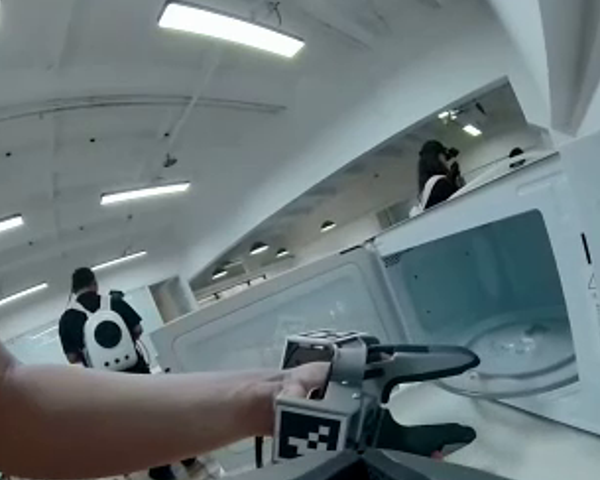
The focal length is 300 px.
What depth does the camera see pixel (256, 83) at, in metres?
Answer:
3.77 metres
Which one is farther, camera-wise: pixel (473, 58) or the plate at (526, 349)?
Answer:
Pixel (473, 58)
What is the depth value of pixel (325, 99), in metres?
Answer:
3.84 metres
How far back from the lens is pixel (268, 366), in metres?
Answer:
0.41 metres
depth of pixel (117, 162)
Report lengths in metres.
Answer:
4.36 metres
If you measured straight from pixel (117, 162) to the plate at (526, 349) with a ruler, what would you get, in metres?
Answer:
5.26 metres
